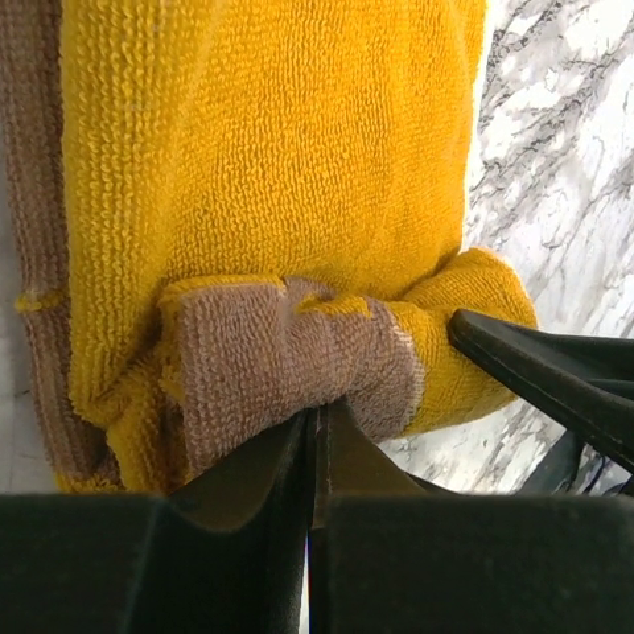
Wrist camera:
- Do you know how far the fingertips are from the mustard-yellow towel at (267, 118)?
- About 69 millimetres.
